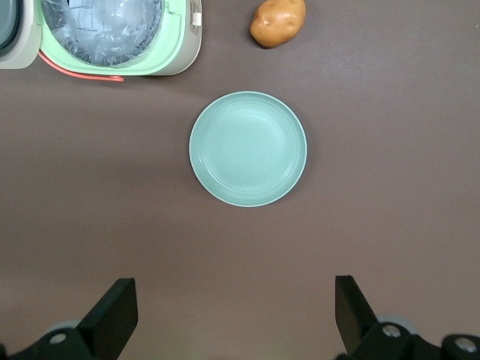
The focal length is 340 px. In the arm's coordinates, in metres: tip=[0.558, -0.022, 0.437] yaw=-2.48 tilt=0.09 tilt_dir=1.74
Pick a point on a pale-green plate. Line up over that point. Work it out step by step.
Pale-green plate: at (248, 148)
Going straight down, the gripper lands at: (266, 135)
Offset right in the image: about -0.032 m
Offset up in the image: about -0.020 m
Image right, in the arm's axes = (cos(yaw), sin(yaw)) = (cos(-2.48), sin(-2.48)) = (-0.789, -0.614)
Image up, in the arm's axes = (-sin(yaw), cos(yaw)) = (0.614, -0.789)
Move = offset right * image right + offset up * image up = -0.032 * (-0.789, -0.614) + (-0.020) * (0.614, -0.789) = (0.013, 0.035) m
New position = tip + move = (0.558, -0.022) + (0.013, 0.035) = (0.571, 0.013) m
Distance to move = sqrt(0.013^2 + 0.035^2) = 0.037 m
Already lined up (within 0.02 m)? 0.037 >= 0.02, so no
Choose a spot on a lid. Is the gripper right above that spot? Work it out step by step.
Lid: at (9, 38)
Going straight down, the gripper lands at: (266, 135)
Offset right in the image: about -0.275 m
Offset up in the image: about 0.142 m
Image right, in the arm's axes = (cos(yaw), sin(yaw)) = (cos(-2.48), sin(-2.48)) = (-0.789, -0.614)
Image up, in the arm's axes = (-sin(yaw), cos(yaw)) = (0.614, -0.789)
Move = offset right * image right + offset up * image up = -0.275 * (-0.789, -0.614) + 0.142 * (0.614, -0.789) = (0.304, 0.057) m
New position = tip + move = (0.558, -0.022) + (0.304, 0.057) = (0.862, 0.035) m
Distance to move = sqrt(0.304^2 + 0.057^2) = 0.309 m
Lined up (within 0.02 m)? 0.309 >= 0.02, so no
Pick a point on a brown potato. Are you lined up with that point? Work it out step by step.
Brown potato: at (278, 17)
Going straight down, the gripper lands at: (266, 135)
Offset right in the image: about 0.022 m
Offset up in the image: about 0.182 m
Image right, in the arm's axes = (cos(yaw), sin(yaw)) = (cos(-2.48), sin(-2.48)) = (-0.789, -0.614)
Image up, in the arm's axes = (-sin(yaw), cos(yaw)) = (0.614, -0.789)
Move = offset right * image right + offset up * image up = 0.022 * (-0.789, -0.614) + 0.182 * (0.614, -0.789) = (0.094, -0.157) m
New position = tip + move = (0.558, -0.022) + (0.094, -0.157) = (0.652, -0.179) m
Distance to move = sqrt(0.094^2 + (-0.157)^2) = 0.183 m
Lined up (within 0.02 m)? 0.183 >= 0.02, so no
